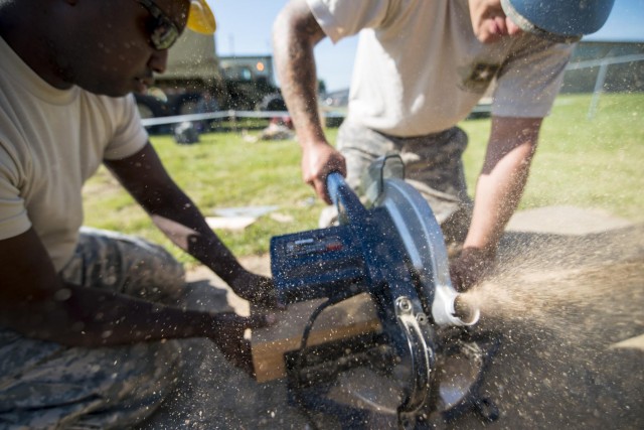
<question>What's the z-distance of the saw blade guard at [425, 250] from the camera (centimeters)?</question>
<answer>Depth: 79.7 cm.</answer>
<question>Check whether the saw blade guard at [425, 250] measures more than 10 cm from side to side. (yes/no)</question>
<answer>no</answer>
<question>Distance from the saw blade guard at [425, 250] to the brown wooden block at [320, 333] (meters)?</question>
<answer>Looks like 0.330 m.</answer>
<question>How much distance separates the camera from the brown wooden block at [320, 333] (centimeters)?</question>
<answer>Around 97.6 cm.</answer>
